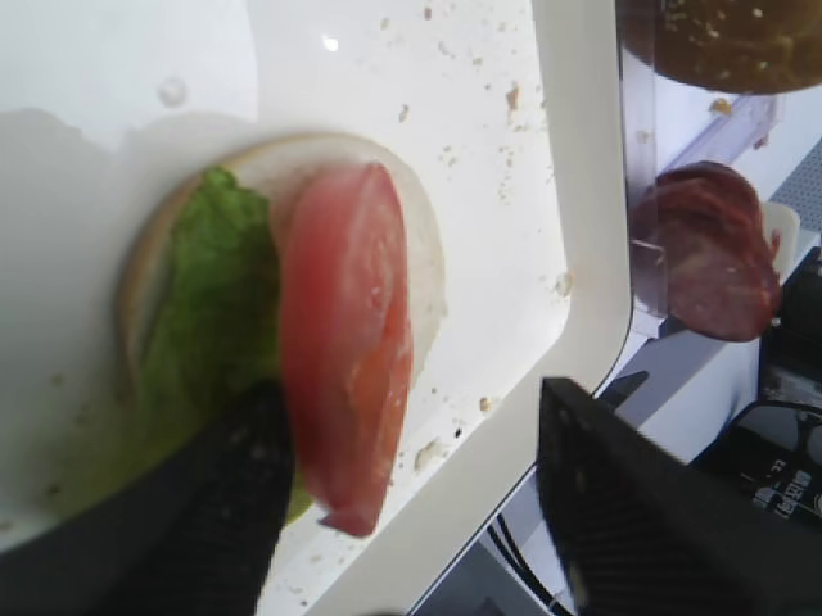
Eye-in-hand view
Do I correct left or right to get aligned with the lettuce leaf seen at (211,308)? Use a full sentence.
Relative to my fingers, the lettuce leaf seen at (211,308) is on my left.
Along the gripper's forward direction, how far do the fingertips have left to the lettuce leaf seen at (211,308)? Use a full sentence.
For the fingertips to be even with the lettuce leaf seen at (211,308), the arm must advance 1.6 centimetres.
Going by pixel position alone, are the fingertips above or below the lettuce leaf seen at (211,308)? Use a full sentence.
In the picture, the fingertips are below the lettuce leaf seen at (211,308).
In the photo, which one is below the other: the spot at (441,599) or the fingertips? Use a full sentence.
In the photo, the spot at (441,599) is below the fingertips.
